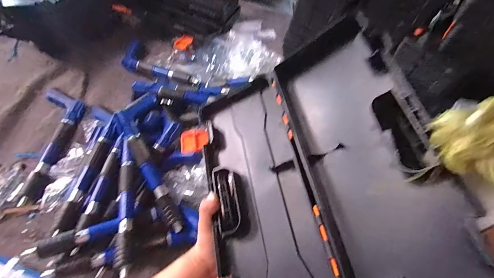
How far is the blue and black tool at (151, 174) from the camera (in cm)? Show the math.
Edges: (122, 116), (182, 229)
Real size across the view: about 27.3 cm
Size in the image = sqrt((182 - 122)^2 + (229 - 116)^2) = 128 px
Focal length: about 260 px
Depth = focal length * real size / size in the image = 260 * 27.3 / 128 = 55.5 cm
